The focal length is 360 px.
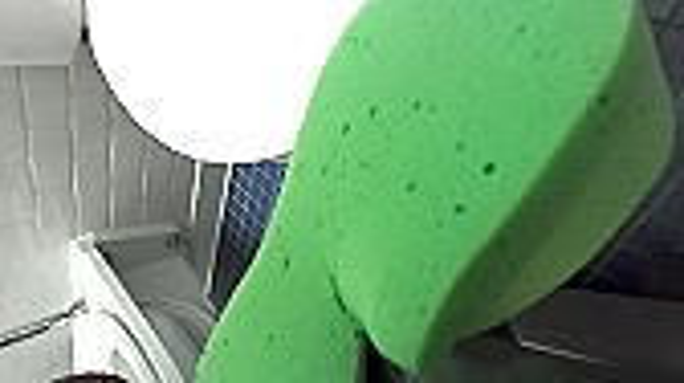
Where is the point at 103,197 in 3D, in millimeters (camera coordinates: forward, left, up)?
(891, 575, -7)

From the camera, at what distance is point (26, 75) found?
668 mm

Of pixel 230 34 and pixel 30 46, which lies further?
pixel 30 46

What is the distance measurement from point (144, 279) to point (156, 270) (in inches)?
1.74

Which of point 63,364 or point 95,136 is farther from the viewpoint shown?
point 63,364

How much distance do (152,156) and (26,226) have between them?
308 mm

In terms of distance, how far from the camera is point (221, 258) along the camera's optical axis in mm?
1239

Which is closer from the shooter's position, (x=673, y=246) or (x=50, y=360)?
(x=673, y=246)

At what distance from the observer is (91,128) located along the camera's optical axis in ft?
2.591

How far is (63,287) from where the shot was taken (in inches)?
36.59

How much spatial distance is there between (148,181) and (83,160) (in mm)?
167

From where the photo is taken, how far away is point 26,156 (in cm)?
73.3

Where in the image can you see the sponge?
(458, 177)

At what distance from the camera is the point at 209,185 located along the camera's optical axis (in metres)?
1.107

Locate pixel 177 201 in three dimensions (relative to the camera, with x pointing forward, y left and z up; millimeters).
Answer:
(1055, 461, -21)

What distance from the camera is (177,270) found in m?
1.101

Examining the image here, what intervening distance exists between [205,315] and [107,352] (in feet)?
0.830

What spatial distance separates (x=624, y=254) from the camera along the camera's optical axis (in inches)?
20.31
